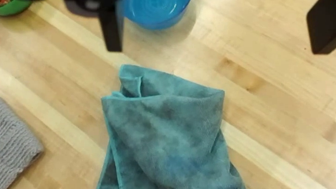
distance camera the point at x=225, y=120
Answer in centimeters. Round it. Return JSON.
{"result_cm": 45}
Say how far the point at x=119, y=71 is from the point at x=188, y=174. Answer in centimeters. Round it. Return JSON.
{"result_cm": 16}
Does the point at x=200, y=156 fall at a range of less than 20 cm from the camera? Return JSON.
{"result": false}
what depth is the point at x=185, y=177 at
Answer in centimeters. Round it. Return JSON.
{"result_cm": 40}
